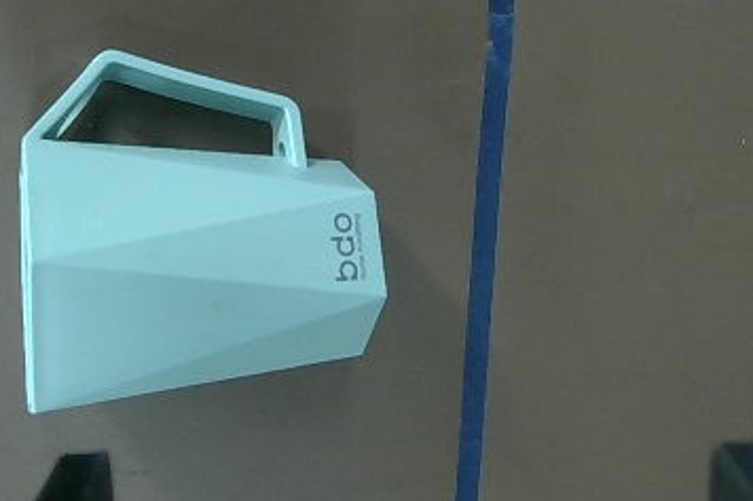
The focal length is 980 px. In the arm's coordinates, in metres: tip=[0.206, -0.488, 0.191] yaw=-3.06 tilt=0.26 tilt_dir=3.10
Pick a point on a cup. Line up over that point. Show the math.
Cup: at (189, 271)
Spot straight below the gripper: (259, 255)
Gap right in the image ~ -0.021 m
Gap up in the image ~ -0.001 m
Image right, in the arm's axes = (cos(yaw), sin(yaw)) = (cos(-3.06), sin(-3.06)) = (-0.997, -0.082)
Image up, in the arm's axes = (-sin(yaw), cos(yaw)) = (0.082, -0.997)
Move = gap right * image right + gap up * image up = -0.021 * (-0.997, -0.082) + (-0.001) * (0.082, -0.997) = (0.021, 0.003) m
Target = tip + move = (0.206, -0.488) + (0.021, 0.003) = (0.227, -0.485) m
Length of the move = sqrt(0.021**2 + 0.003**2) = 0.021 m
Lined up to begin with (within 0.02 m)? 0.021 >= 0.02, so no
